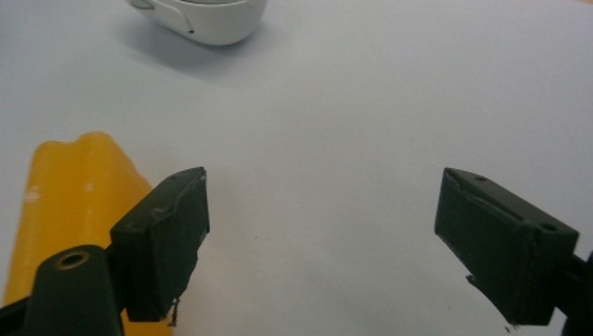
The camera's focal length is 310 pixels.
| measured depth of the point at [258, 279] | 16.0 centimetres |
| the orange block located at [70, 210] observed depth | 11.1 centimetres |
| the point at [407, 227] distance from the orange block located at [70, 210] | 16.0 centimetres |
